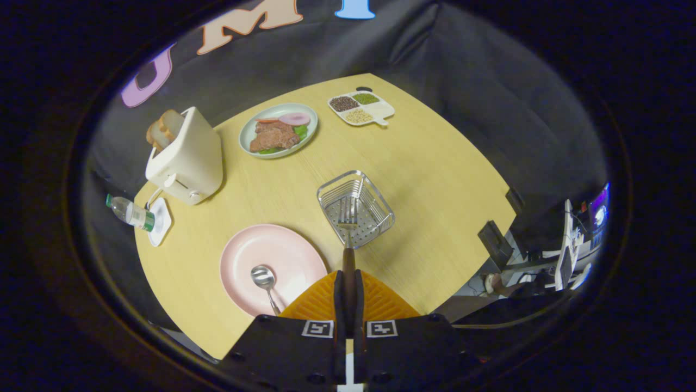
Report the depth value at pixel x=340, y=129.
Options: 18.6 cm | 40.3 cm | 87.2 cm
40.3 cm
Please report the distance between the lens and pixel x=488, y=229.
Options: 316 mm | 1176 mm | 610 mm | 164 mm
316 mm
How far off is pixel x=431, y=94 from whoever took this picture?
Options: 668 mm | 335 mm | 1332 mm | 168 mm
668 mm
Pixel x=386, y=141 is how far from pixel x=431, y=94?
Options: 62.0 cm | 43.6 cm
62.0 cm
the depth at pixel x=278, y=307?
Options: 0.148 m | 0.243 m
0.243 m
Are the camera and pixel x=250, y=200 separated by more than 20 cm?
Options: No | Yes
Yes
